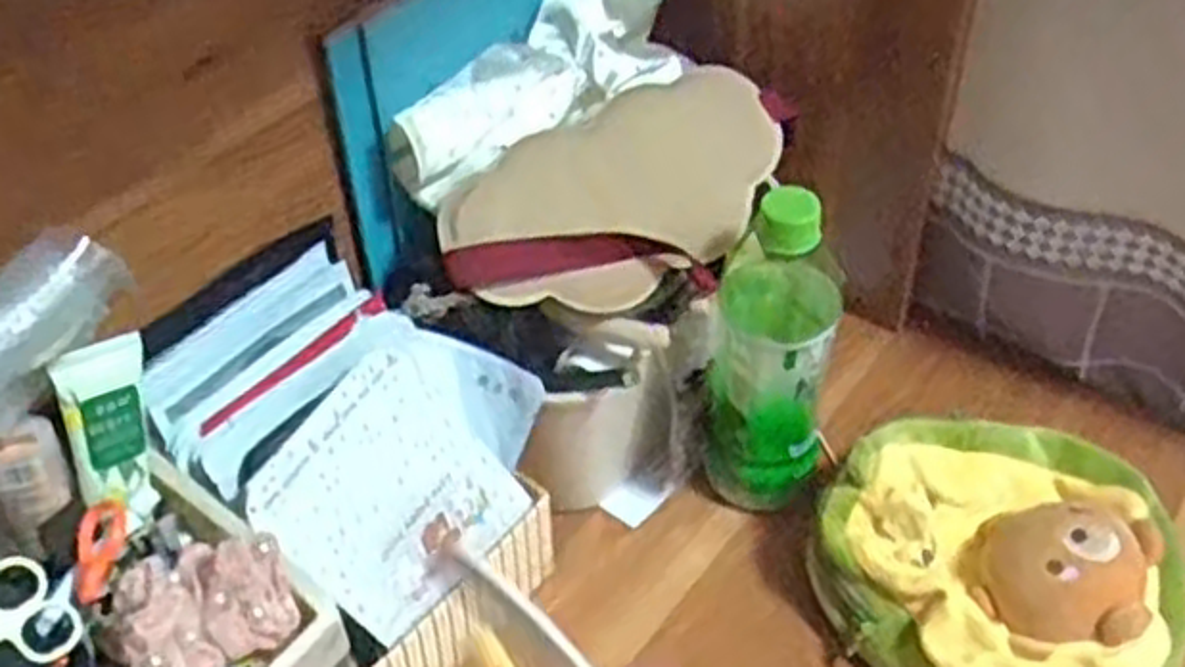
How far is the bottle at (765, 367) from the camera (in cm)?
65.0
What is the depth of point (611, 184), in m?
0.616
